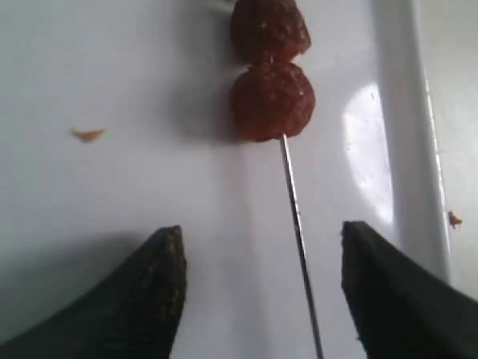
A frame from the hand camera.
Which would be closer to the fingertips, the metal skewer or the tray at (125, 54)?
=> metal skewer
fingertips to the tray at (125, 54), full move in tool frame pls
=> left 1.7 inches, then up 2.2 inches, then forward 1.1 inches
